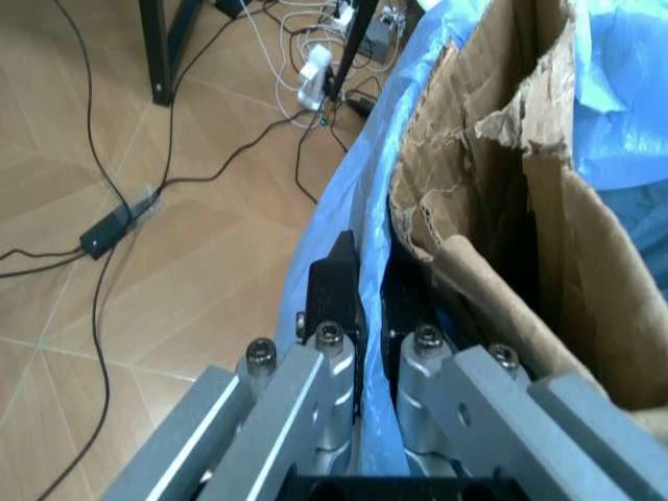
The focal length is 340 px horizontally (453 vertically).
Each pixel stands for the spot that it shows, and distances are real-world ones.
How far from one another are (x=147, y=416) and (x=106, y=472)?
10.3cm

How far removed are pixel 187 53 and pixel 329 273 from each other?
1.404m

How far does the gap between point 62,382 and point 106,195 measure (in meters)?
0.397

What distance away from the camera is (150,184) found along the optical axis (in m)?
1.002

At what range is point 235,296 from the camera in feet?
3.053

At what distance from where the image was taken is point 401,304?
10.4 centimetres

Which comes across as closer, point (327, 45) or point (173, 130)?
point (173, 130)

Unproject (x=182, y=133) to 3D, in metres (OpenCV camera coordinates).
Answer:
(-0.492, -0.301, 1.110)

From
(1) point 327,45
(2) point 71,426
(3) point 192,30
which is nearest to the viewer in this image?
(2) point 71,426

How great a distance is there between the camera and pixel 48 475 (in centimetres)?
67.7

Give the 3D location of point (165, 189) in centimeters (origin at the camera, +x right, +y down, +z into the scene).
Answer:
(-49.7, -14.7, 100.9)

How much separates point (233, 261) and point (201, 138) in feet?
1.220

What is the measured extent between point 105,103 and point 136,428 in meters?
0.788

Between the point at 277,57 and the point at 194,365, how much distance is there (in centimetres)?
99.4

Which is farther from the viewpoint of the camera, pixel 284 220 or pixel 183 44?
pixel 183 44

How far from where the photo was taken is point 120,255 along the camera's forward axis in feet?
2.928

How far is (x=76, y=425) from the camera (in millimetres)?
720

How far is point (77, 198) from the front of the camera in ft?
3.037

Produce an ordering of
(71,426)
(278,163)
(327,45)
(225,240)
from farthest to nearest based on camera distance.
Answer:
(327,45), (278,163), (225,240), (71,426)

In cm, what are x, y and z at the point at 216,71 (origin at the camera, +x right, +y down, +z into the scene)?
(-43.3, -51.8, 127.0)

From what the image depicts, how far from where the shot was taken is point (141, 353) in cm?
81.1

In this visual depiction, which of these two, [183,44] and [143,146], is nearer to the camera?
[143,146]

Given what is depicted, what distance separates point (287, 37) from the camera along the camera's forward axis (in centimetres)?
146.6
